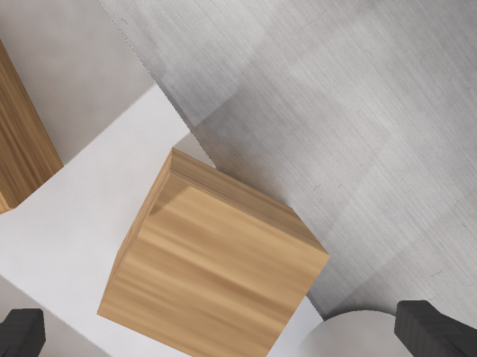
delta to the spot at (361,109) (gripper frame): right by 2 inches, up by 2 inches, forward by 3 inches
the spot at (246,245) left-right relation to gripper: right
